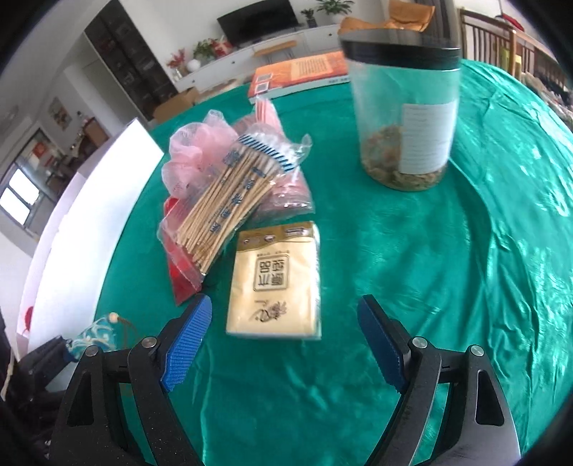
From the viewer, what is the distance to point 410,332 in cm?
11.0

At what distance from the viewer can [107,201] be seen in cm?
26.0

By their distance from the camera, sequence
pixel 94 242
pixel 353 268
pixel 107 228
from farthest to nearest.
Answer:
pixel 107 228, pixel 94 242, pixel 353 268

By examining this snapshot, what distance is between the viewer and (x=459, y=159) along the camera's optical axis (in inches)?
6.10

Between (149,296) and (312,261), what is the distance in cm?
17.6

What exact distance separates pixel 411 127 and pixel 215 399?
227 mm

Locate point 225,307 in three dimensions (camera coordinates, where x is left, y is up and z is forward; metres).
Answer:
(0.045, -0.054, 0.162)

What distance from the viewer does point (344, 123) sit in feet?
0.766

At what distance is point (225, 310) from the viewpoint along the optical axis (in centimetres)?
16.1

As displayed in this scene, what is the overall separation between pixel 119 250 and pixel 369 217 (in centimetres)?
33.0

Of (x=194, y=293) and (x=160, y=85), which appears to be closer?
(x=194, y=293)

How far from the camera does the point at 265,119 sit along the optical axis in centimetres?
23.9

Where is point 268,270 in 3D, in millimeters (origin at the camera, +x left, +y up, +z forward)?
(10, -20, 137)

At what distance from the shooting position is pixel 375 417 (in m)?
0.090

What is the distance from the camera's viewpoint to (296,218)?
0.182 meters

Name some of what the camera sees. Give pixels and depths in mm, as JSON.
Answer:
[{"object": "tissue pack", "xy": [276, 283], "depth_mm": 131}]

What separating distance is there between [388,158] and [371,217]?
0.047m

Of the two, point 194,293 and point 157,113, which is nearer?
point 194,293
